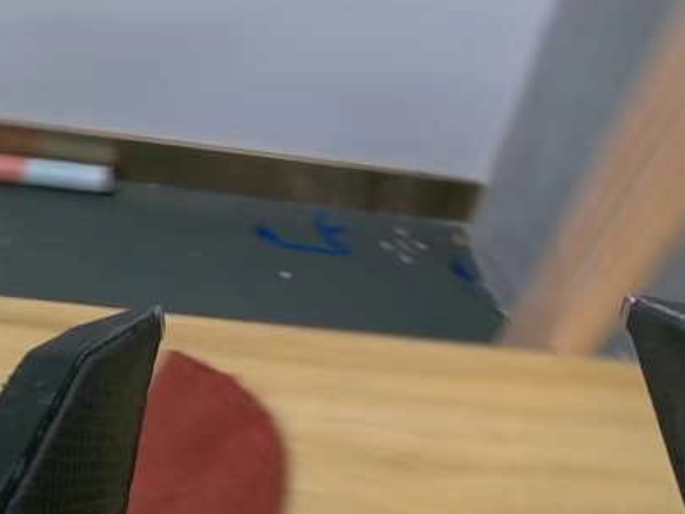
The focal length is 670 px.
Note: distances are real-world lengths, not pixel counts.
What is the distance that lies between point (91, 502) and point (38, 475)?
13 mm

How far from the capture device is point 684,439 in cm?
8.9

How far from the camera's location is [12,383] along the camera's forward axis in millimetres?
71

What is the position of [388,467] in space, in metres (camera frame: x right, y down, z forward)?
(0.017, 0.077, 0.244)

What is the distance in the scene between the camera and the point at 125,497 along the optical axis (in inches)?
3.45

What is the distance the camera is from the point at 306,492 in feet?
0.778

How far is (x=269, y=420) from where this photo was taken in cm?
25.3

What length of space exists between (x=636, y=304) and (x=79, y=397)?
3.20 inches

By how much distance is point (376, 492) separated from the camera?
238 millimetres

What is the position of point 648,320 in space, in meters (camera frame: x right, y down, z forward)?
(0.045, 0.009, 0.099)

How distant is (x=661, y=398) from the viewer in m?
0.096

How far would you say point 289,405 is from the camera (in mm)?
258

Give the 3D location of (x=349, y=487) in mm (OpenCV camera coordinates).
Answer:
(3, 82, 239)

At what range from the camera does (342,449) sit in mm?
248
